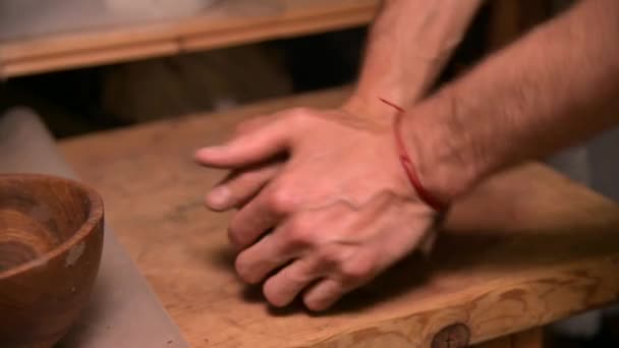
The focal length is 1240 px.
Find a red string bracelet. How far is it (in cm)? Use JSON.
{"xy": [409, 163], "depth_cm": 67.8}
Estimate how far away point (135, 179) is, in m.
0.879
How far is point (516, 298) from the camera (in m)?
0.696
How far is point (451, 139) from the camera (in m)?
0.670
